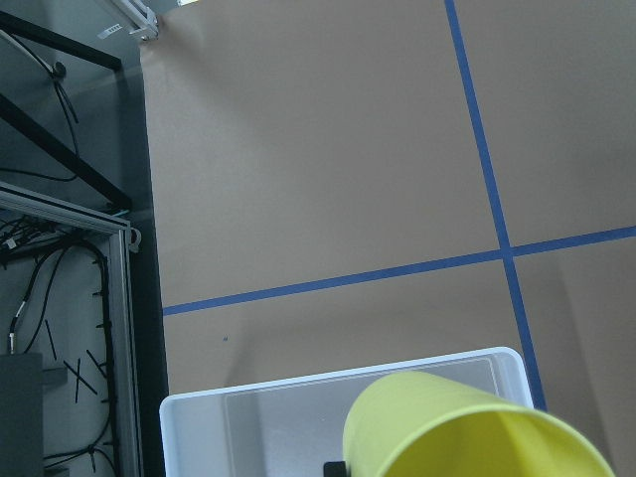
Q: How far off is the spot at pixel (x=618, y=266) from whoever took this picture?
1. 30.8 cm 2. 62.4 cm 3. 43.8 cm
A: 3
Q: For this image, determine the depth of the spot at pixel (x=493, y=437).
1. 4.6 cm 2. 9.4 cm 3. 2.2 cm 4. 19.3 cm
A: 4
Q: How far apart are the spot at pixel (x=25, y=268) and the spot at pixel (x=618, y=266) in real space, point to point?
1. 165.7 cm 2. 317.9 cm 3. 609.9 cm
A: 1
